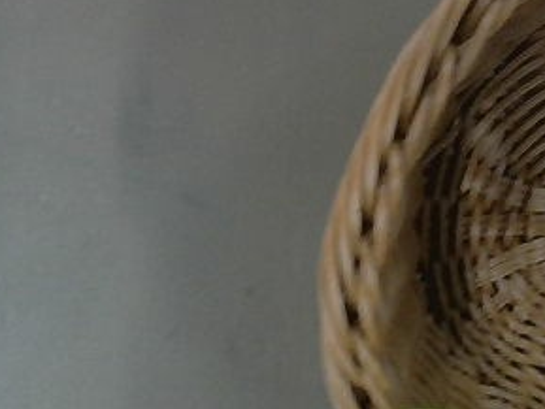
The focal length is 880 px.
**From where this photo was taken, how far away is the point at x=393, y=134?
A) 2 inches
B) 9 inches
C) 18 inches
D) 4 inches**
B)

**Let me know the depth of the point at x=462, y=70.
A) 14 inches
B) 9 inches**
B)

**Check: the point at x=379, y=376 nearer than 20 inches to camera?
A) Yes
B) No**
A)

